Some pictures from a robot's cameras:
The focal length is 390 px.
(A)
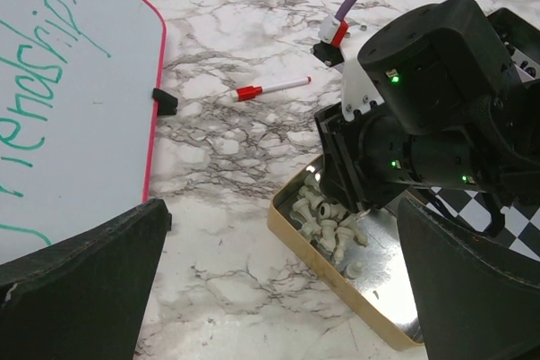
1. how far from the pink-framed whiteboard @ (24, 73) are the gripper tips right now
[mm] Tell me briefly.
The pink-framed whiteboard @ (24, 73) sits 286 mm from the gripper's fingertips.
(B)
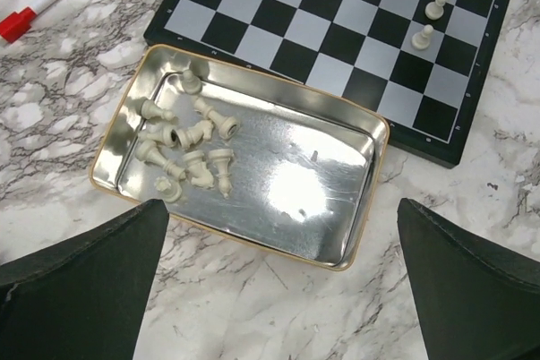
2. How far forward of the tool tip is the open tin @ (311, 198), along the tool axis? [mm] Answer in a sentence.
Only counting the approach direction, the open tin @ (311, 198) is forward of the fingertip plane by 95 mm.
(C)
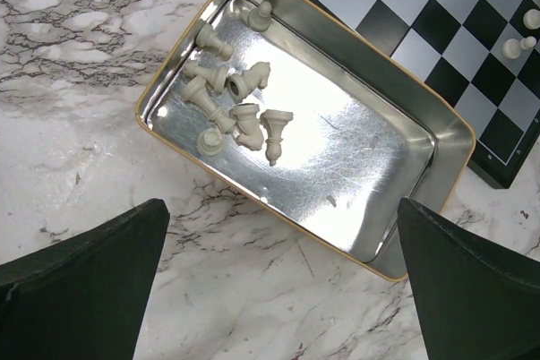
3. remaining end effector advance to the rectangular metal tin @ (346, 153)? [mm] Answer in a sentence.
Measured along the approach axis, the fingertips are short of the rectangular metal tin @ (346, 153) by 103 mm.
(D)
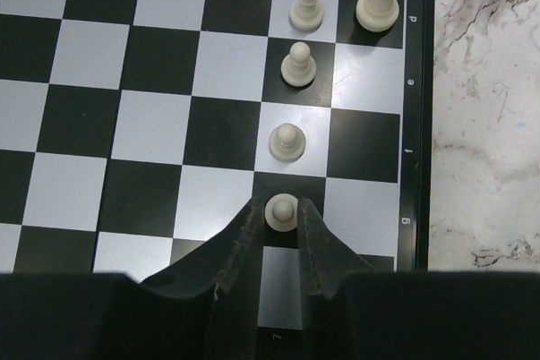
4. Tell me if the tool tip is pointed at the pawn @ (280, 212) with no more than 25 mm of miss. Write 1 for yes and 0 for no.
1
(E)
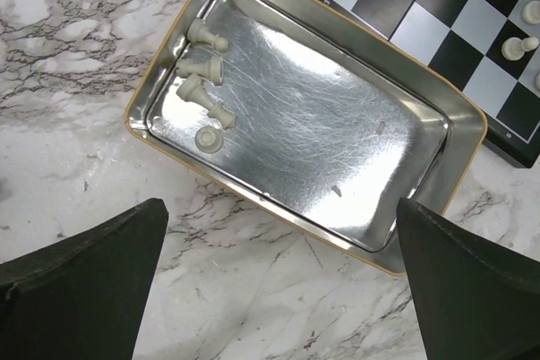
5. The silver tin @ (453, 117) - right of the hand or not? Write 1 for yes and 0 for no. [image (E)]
1
